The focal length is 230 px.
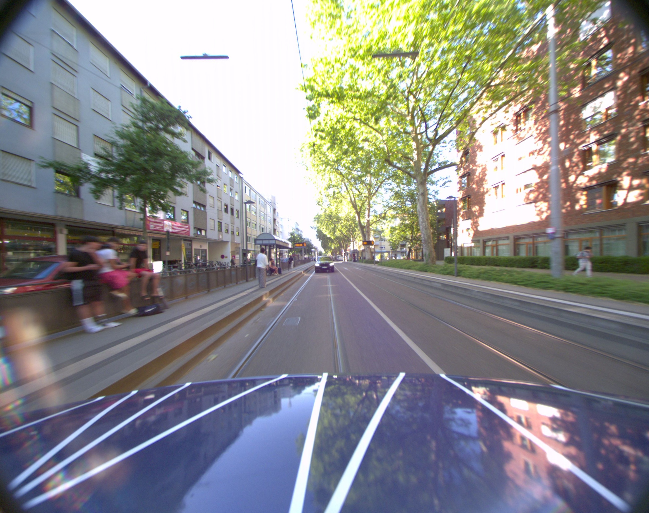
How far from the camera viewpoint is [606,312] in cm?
525

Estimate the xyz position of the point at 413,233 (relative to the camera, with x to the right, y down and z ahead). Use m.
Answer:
(19.37, -5.59, 50.30)

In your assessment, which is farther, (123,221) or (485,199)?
(485,199)

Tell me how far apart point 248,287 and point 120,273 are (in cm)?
611

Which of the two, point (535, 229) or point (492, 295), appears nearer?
point (492, 295)

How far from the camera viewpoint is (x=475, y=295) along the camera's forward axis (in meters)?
7.54

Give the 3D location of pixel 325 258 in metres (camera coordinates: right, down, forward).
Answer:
(0.01, -0.01, 24.64)

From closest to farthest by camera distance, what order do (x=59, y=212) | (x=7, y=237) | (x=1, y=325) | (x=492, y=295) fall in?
(x=1, y=325) < (x=492, y=295) < (x=7, y=237) < (x=59, y=212)

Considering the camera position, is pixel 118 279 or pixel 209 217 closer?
pixel 118 279

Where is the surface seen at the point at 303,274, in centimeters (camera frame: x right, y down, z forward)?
(-201, 136, 2060)

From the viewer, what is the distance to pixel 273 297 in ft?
28.8

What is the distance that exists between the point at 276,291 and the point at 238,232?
1164 inches

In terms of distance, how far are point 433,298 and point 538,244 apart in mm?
19727

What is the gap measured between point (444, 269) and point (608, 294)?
8490 mm

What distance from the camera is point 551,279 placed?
26.7 feet

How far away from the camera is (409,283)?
13.0 metres

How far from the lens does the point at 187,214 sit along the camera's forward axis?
2396 centimetres

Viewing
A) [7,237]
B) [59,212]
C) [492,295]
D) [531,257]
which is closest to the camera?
[492,295]

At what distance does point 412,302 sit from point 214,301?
271 inches

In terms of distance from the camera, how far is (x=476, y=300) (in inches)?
298

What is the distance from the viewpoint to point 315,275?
66.4 ft

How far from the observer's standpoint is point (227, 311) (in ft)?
19.6

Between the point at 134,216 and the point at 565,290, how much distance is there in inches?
849
